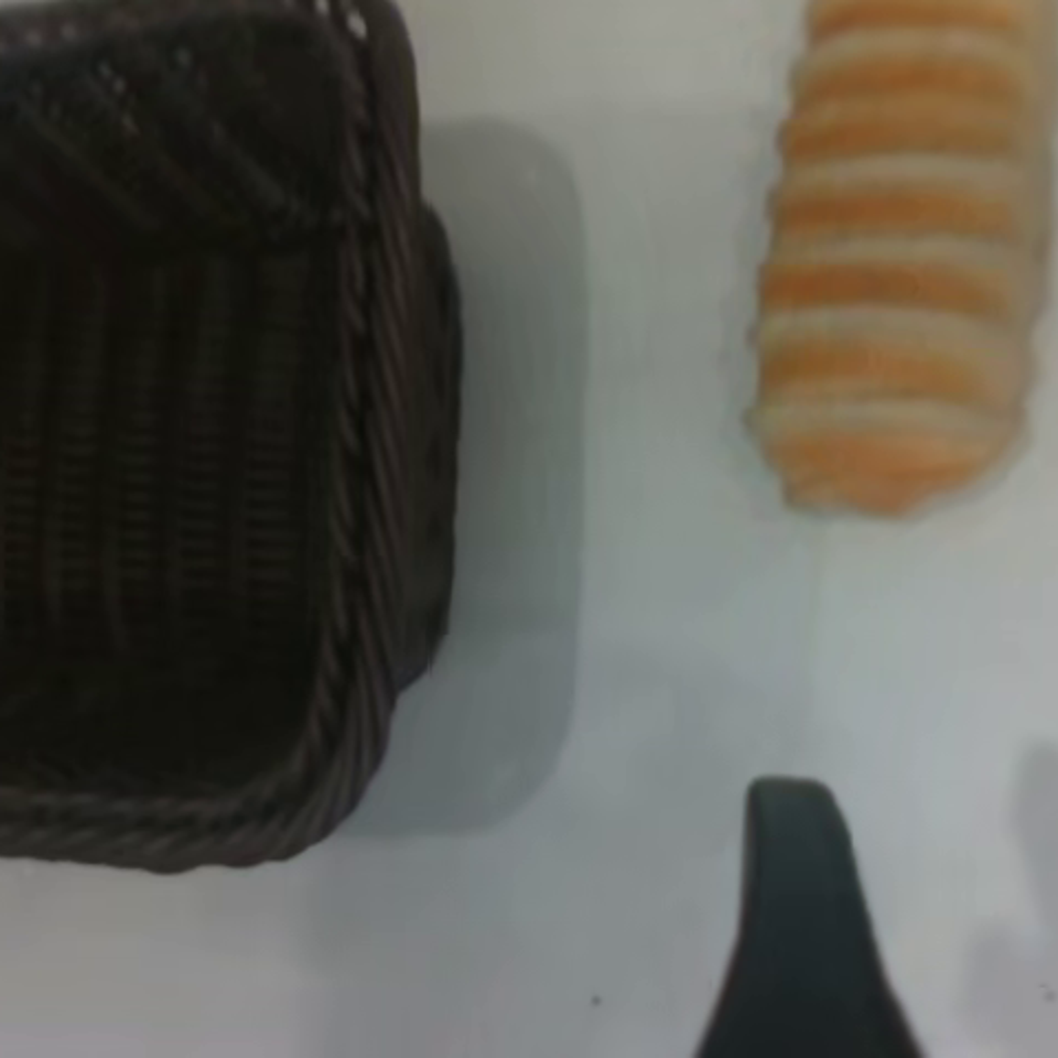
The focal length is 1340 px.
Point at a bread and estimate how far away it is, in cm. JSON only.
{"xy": [902, 285], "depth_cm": 29.0}
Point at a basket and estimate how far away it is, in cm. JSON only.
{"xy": [162, 303], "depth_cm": 39.4}
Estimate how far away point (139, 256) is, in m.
0.40
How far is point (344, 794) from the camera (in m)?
0.26
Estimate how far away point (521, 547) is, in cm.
35.5
